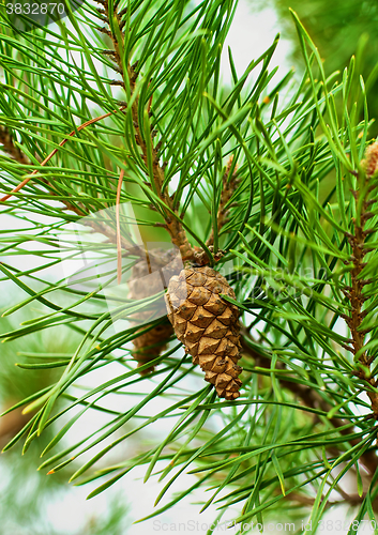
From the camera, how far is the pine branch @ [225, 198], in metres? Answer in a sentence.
Along the camera's viewing axis, the pine branch @ [225, 198] is 0.21 metres out.
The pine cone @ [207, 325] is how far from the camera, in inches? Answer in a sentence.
Looking through the camera, the pine cone @ [207, 325] is about 7 inches away.
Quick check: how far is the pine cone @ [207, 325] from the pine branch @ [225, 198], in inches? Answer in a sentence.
The 3D distance between the pine cone @ [207, 325] and the pine branch @ [225, 198] comes to 2 inches.
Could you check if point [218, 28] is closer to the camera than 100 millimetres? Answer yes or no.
No.
